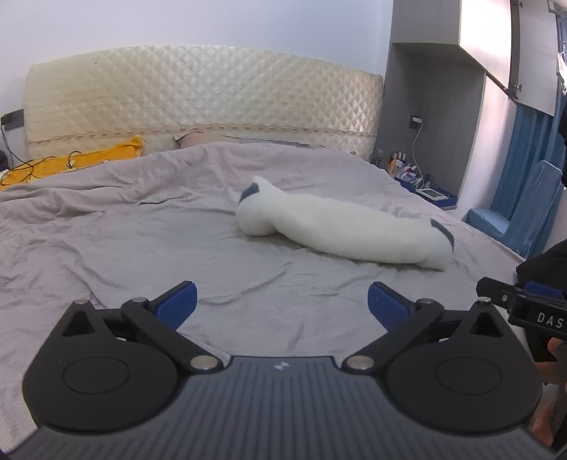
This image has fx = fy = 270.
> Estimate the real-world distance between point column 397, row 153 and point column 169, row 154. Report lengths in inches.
Roughly 53.0 inches in a straight line.
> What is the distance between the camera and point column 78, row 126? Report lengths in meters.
Looks like 0.803 meters.
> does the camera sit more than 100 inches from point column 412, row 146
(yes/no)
No.
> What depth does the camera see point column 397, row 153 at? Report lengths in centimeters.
Point column 397, row 153 sits about 153.9 centimeters away.
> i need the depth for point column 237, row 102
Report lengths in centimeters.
106.2 centimeters from the camera.
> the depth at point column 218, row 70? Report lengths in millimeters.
About 975 millimeters.
